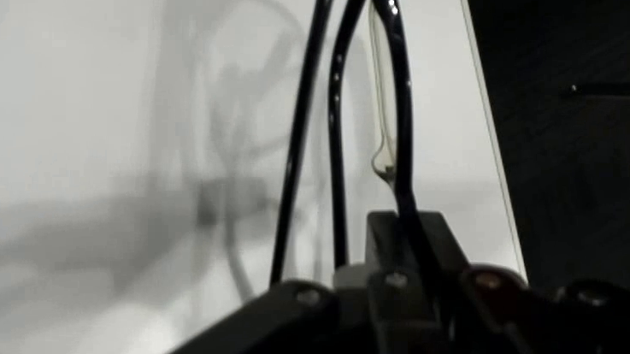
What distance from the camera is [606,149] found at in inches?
46.82

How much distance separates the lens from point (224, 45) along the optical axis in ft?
0.679

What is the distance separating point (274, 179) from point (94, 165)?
2.38 inches

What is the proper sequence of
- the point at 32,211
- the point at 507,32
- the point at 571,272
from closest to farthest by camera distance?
the point at 32,211 < the point at 507,32 < the point at 571,272

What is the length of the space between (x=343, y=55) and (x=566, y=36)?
3.437 feet

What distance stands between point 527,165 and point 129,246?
103.5cm

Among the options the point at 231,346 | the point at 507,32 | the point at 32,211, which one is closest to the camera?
the point at 231,346

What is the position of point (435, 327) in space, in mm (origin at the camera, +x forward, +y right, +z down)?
(105, 20, 25)

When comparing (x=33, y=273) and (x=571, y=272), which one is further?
(x=571, y=272)

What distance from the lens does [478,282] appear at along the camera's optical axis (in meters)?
0.128

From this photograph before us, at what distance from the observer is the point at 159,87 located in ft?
0.666

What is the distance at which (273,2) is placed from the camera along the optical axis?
210 mm

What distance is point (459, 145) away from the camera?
239 millimetres

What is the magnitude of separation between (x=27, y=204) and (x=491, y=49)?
99.1 centimetres

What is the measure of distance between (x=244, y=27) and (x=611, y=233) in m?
1.187

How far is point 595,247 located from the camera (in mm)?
1220

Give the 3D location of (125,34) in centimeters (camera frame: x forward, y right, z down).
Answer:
(19.7, -6.0, -4.5)

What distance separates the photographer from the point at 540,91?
44.25 inches

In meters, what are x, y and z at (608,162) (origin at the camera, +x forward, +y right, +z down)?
(1.195, 0.545, -0.028)

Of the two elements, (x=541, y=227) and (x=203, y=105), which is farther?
(x=541, y=227)

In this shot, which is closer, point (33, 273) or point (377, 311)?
point (377, 311)

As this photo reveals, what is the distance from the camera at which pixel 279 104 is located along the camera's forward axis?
8.49 inches

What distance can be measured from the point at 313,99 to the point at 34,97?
90 mm
